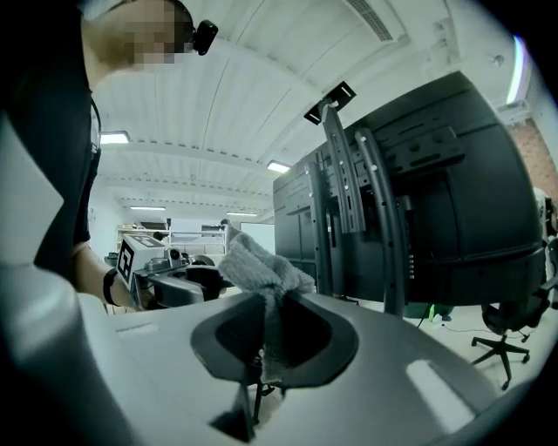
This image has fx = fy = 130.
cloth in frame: Yes.
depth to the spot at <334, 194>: 416 mm.
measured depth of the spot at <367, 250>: 369 mm.
